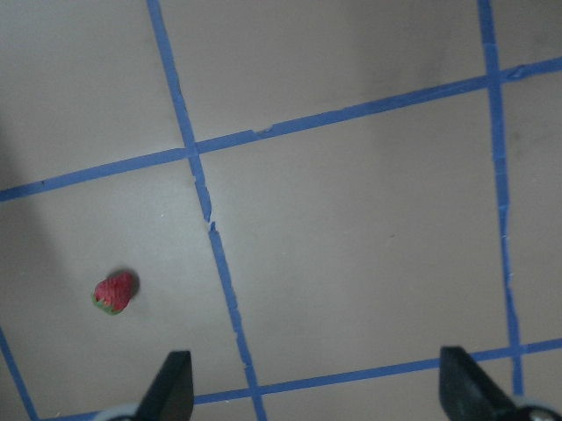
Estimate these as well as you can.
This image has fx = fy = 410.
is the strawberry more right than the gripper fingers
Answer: No
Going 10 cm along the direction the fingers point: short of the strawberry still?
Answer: Yes
